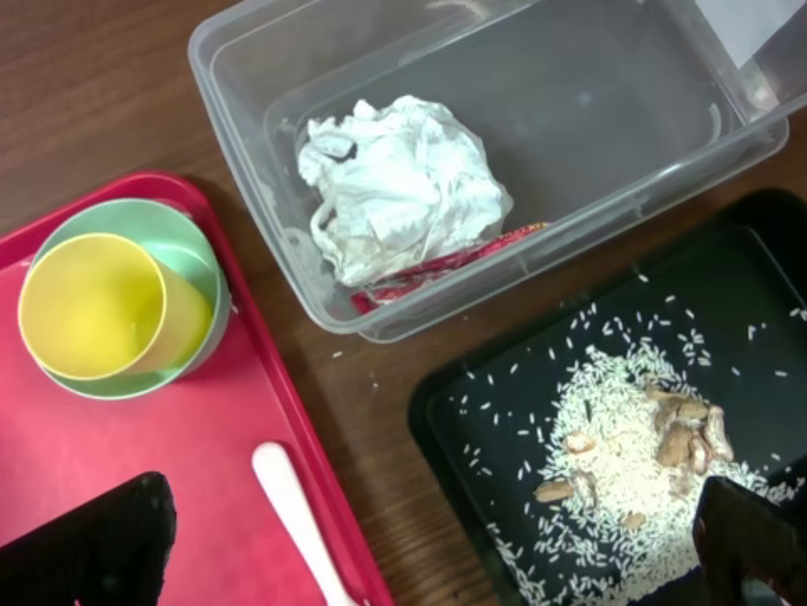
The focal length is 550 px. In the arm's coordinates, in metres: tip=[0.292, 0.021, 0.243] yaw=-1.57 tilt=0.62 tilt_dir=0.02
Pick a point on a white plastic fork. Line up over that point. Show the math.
White plastic fork: pixel (273, 465)
Spot straight below the gripper: (441, 433)
Offset right in the image ≈ -0.104 m
Offset up in the image ≈ -0.020 m
Image right, in the arm's axes = (cos(yaw), sin(yaw)) = (cos(-1.57), sin(-1.57)) = (0.001, -1.000)
Image up, in the arm's axes = (-sin(yaw), cos(yaw)) = (1.000, 0.001)
Move = offset right × image right + offset up × image up = -0.104 × (0.001, -1.000) + (-0.020) × (1.000, 0.001) = (-0.020, 0.104) m
Target = tip + move = (0.292, 0.021) + (-0.020, 0.104) = (0.272, 0.125) m
Length of the move = √((-0.020)² + 0.104²) = 0.106 m
Lined up to begin with (within 0.02 m)? 0.106 ≥ 0.02, so no
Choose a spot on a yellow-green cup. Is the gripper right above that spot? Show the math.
Yellow-green cup: pixel (115, 317)
Spot straight below the gripper: (441, 433)
Offset right in the image ≈ -0.195 m
Offset up in the image ≈ 0.068 m
Image right, in the arm's axes = (cos(yaw), sin(yaw)) = (cos(-1.57), sin(-1.57)) = (0.001, -1.000)
Image up, in the arm's axes = (-sin(yaw), cos(yaw)) = (1.000, 0.001)
Move = offset right × image right + offset up × image up = -0.195 × (0.001, -1.000) + 0.068 × (1.000, 0.001) = (0.068, 0.195) m
Target = tip + move = (0.292, 0.021) + (0.068, 0.195) = (0.360, 0.216) m
Length of the move = √(0.068² + 0.195²) = 0.207 m
Lined up (within 0.02 m)? 0.207 ≥ 0.02, so no
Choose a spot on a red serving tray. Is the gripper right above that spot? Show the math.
Red serving tray: pixel (19, 448)
Spot straight below the gripper: (441, 433)
Offset right in the image ≈ -0.273 m
Offset up in the image ≈ -0.012 m
Image right, in the arm's axes = (cos(yaw), sin(yaw)) = (cos(-1.57), sin(-1.57)) = (0.001, -1.000)
Image up, in the arm's axes = (-sin(yaw), cos(yaw)) = (1.000, 0.001)
Move = offset right × image right + offset up × image up = -0.273 × (0.001, -1.000) + (-0.012) × (1.000, 0.001) = (-0.012, 0.273) m
Target = tip + move = (0.292, 0.021) + (-0.012, 0.273) = (0.280, 0.294) m
Length of the move = √((-0.012)² + 0.273²) = 0.273 m
Lined up (within 0.02 m)? 0.273 ≥ 0.02, so no
